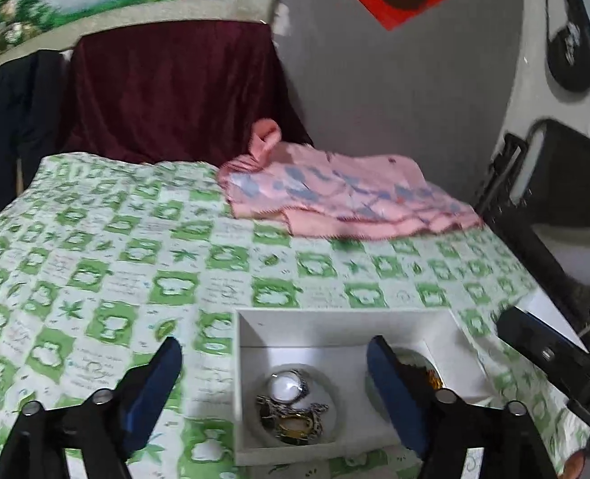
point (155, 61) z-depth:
37.7 centimeters
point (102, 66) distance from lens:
35.5 centimeters
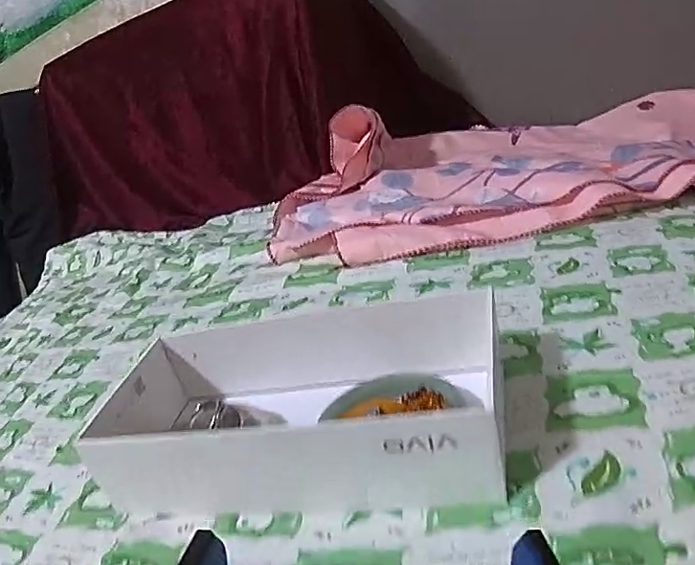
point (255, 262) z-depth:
53.2 centimeters
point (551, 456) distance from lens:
21.5 centimeters
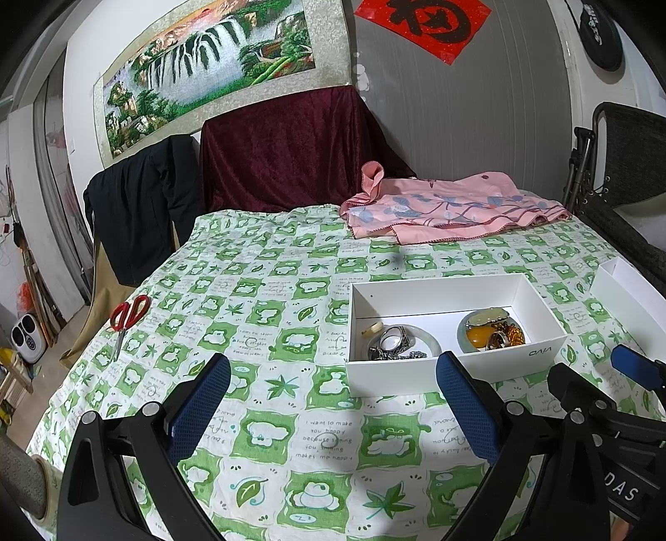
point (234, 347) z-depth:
24.4 centimeters
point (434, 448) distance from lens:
13.9 centimeters
